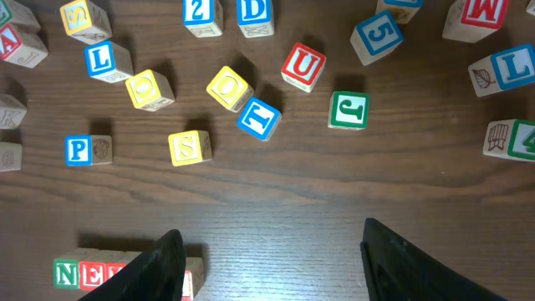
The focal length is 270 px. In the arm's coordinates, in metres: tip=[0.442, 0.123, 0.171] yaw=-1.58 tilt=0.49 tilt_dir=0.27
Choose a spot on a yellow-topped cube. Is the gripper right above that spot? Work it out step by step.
Yellow-topped cube: pixel (229, 89)
Where the gripper would land: (290, 191)
Gap right in the picture ≈ -0.054 m
Gap up in the picture ≈ 0.096 m
Picture right, in the arm's axes = (cos(yaw), sin(yaw)) = (cos(-1.58), sin(-1.58)) = (-0.009, -1.000)
Picture up, in the arm's axes = (-sin(yaw), cos(yaw)) = (1.000, -0.009)
Move = gap right × picture right + gap up × picture up = -0.054 × (-0.009, -1.000) + 0.096 × (1.000, -0.009) = (0.096, 0.053) m
New position = tip + move = (0.442, 0.123) + (0.096, 0.053) = (0.538, 0.176) m
Distance to move = √(0.096² + 0.053²) = 0.110 m
Lined up (within 0.02 m)? 0.110 ≥ 0.02, so no
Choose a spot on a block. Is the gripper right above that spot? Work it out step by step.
Block: pixel (302, 71)
Where the gripper would land: (290, 191)
Gap right in the picture ≈ 0.011 m
Gap up in the picture ≈ 0.108 m
Picture right, in the arm's axes = (cos(yaw), sin(yaw)) = (cos(-1.58), sin(-1.58)) = (-0.009, -1.000)
Picture up, in the arm's axes = (-sin(yaw), cos(yaw)) = (1.000, -0.009)
Move = gap right × picture right + gap up × picture up = 0.011 × (-0.009, -1.000) + 0.108 × (1.000, -0.009) = (0.108, -0.012) m
New position = tip + move = (0.442, 0.123) + (0.108, -0.012) = (0.550, 0.111) m
Distance to move = √(0.108² + (-0.012)²) = 0.109 m
Lined up (within 0.02 m)? 0.109 ≥ 0.02, so no
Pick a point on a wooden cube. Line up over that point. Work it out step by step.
Wooden cube: pixel (86, 22)
Where the gripper would land: (290, 191)
Gap right in the picture ≈ -0.201 m
Gap up in the picture ≈ 0.166 m
Picture right, in the arm's axes = (cos(yaw), sin(yaw)) = (cos(-1.58), sin(-1.58)) = (-0.009, -1.000)
Picture up, in the arm's axes = (-sin(yaw), cos(yaw)) = (1.000, -0.009)
Move = gap right × picture right + gap up × picture up = -0.201 × (-0.009, -1.000) + 0.166 × (1.000, -0.009) = (0.168, 0.200) m
New position = tip + move = (0.442, 0.123) + (0.168, 0.200) = (0.610, 0.323) m
Distance to move = √(0.168² + 0.200²) = 0.261 m
Already lined up (within 0.02 m)? 0.261 ≥ 0.02, so no
